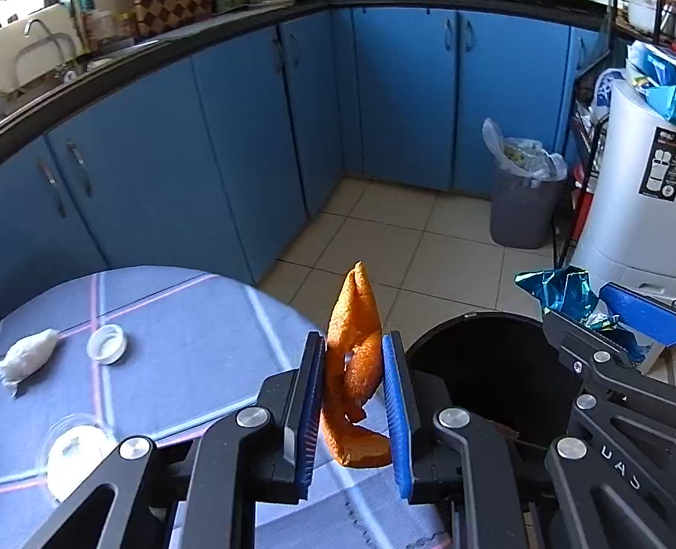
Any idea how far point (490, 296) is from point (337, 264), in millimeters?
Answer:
509
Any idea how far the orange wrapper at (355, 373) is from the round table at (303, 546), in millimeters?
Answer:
164
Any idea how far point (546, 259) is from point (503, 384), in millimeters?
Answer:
917
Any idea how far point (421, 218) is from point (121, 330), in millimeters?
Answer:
1248
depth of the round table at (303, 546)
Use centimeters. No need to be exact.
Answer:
20
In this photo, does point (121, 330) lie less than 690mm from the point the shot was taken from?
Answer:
yes
